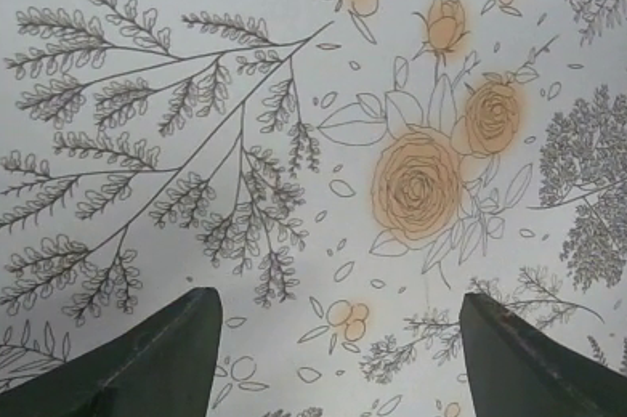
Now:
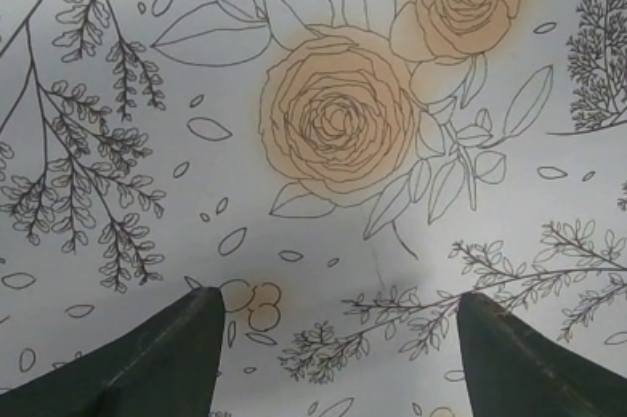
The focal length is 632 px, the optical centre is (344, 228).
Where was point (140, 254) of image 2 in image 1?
[284, 278]
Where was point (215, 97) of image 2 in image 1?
[349, 166]
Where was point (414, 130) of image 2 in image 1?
[457, 199]
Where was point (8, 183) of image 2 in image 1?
[207, 218]
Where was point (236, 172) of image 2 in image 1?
[353, 220]
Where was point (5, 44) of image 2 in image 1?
[226, 116]
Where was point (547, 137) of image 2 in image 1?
[526, 209]
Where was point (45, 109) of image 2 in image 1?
[243, 165]
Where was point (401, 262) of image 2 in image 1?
[441, 291]
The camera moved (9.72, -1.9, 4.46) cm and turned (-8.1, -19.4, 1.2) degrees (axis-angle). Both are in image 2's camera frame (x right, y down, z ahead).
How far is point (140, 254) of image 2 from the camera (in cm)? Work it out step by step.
Same point in image 1: (284, 278)
Lens distortion: small
Without the rotation = (284, 278) rotated by (8.1, 19.4, -1.2) degrees = (502, 187)
Parallax in x = 502 − 140 = 362 px
Pixels from centre = 502 − 344 = 158 px
Depth = (focal length × move right − pixels from centre × move ahead) ÷ parallax = (632 × 9.72 − 158 × 4.46) ÷ 362 = (6143.04 − 704.68) ÷ 362 = 5438.36 ÷ 362 = 15.0 cm
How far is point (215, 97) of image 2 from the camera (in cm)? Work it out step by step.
Same point in image 1: (349, 166)
Lens distortion: small
Without the rotation = (349, 166) rotated by (8.1, 19.4, -1.2) degrees = (573, 64)
Parallax in x = 573 − 215 = 358 px
Pixels from centre = 573 − 344 = 229 px
Depth = (focal length × move right − pixels from centre × move ahead) ÷ parallax = (632 × 9.72 − 229 × 4.46) ÷ 358 = (6143.04 − 1021.34) ÷ 358 = 5121.7 ÷ 358 = 14.3 cm
